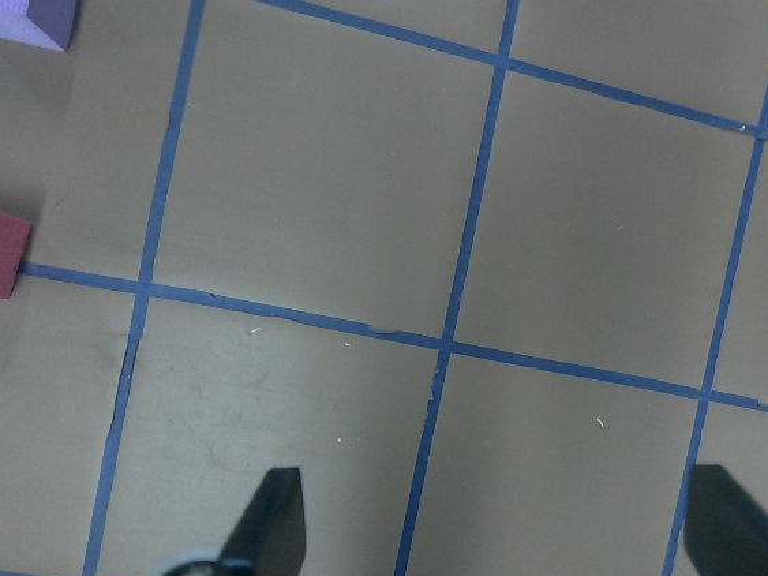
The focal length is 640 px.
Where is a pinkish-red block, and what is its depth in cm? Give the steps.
Pixel: (11, 251)
Opposite edges: (16, 217), (16, 285)
Apparent size = 285 − 217 = 68 px
Actual size ≈ 5.2 cm
Distance = focal length × actual size / apparent size = 640 × 5.2 / 68 = 48.9 cm
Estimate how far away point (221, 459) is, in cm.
50.0
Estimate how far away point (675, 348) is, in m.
0.56
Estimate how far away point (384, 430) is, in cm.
52.0
